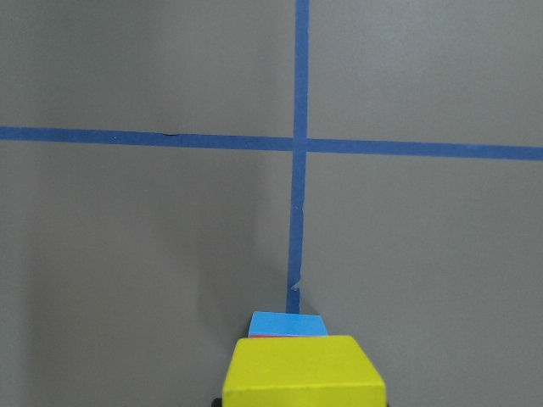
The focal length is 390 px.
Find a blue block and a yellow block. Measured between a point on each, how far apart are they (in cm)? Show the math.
Blue block: at (288, 322), depth ≈ 26.8 cm
Yellow block: at (305, 371), depth ≈ 14.8 cm
Difference across the image ≈ 1.8 cm
Depth difference = 26.8 - 14.8 = 12.0 cm
Distance = √(difference across the image² + depth difference²) = √(1.8² + 12.0²) = 12.1 cm
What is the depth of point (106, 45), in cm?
29.0
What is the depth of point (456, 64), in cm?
28.8
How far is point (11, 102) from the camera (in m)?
0.291
